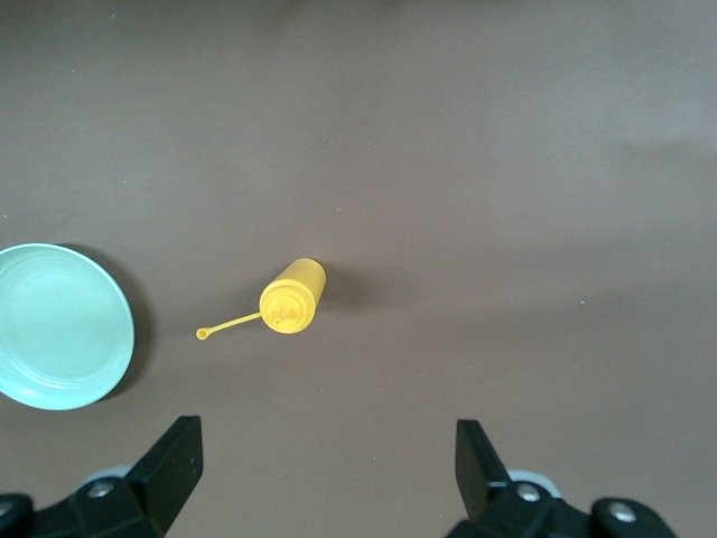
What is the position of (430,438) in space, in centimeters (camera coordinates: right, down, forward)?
(8.6, 20.8, 53.6)

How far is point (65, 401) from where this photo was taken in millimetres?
515

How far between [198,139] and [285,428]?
1.173 feet

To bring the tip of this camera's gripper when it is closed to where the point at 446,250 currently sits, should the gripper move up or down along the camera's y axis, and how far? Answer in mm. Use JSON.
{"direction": "up", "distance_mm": 83}

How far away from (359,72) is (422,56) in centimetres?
7.0

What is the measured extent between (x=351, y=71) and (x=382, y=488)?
50.1 cm

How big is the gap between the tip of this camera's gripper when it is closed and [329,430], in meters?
0.399

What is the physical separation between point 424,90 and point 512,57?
10.0 centimetres

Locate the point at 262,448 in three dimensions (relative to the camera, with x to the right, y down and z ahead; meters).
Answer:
(-0.124, 0.224, 0.542)

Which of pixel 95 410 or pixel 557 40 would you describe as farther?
pixel 95 410

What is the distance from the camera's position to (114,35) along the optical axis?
0.464 metres

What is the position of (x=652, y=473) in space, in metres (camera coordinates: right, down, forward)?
(0.368, 0.256, 0.542)

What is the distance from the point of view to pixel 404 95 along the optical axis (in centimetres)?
47.0

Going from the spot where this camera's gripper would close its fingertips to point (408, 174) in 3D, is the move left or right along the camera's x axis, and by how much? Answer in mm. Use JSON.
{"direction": "right", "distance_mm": 63}

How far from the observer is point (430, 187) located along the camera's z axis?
48.6 centimetres

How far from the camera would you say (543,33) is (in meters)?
0.458

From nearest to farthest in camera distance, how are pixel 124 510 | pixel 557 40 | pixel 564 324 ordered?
pixel 124 510 → pixel 557 40 → pixel 564 324

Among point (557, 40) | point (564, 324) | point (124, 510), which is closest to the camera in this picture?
point (124, 510)

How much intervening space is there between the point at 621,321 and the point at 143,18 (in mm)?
635

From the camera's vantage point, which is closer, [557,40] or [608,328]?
[557,40]

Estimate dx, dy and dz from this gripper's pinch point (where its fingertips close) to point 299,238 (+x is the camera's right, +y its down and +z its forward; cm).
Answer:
(-6.0, -9.7, 33.3)

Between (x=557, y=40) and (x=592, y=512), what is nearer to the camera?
(x=592, y=512)

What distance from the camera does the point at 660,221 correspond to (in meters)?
0.488

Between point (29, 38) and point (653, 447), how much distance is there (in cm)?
86.7

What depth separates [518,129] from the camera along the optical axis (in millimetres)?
474

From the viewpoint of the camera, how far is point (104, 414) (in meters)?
0.537

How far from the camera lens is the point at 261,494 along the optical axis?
0.554m
